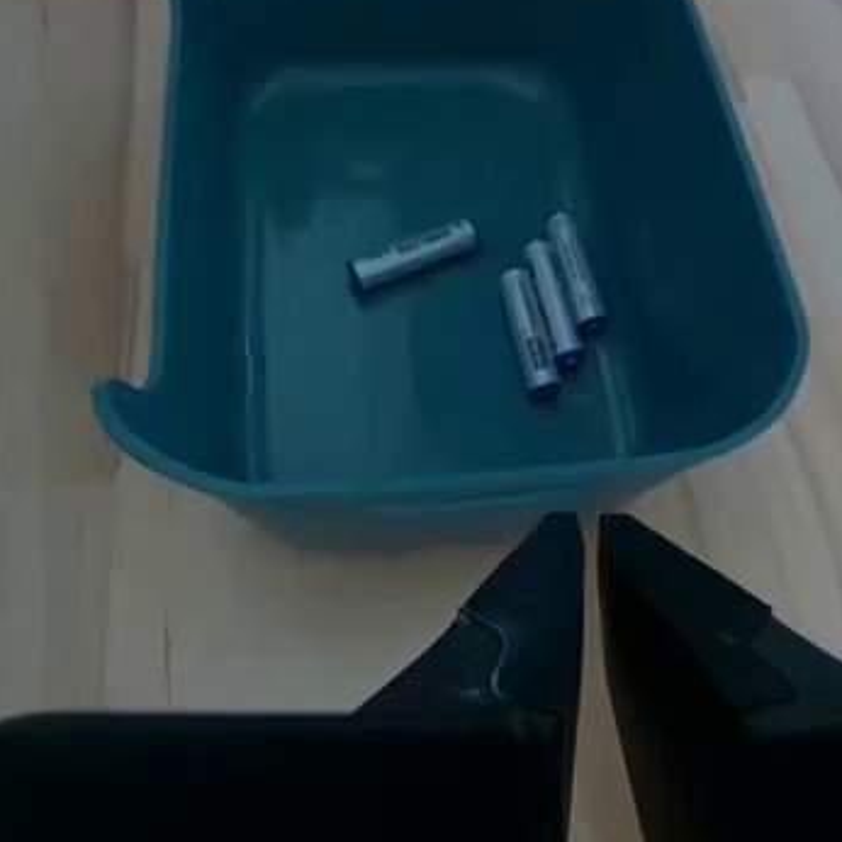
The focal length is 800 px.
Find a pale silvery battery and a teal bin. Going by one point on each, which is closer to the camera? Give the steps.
Pale silvery battery: at (539, 256), depth ≈ 25.4 cm
Teal bin: at (405, 98), depth ≈ 28.5 cm
Depths: 25.4 < 28.5
Closer to the camera: pale silvery battery
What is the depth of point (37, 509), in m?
0.210
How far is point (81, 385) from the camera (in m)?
0.227
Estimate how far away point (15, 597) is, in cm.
20.0
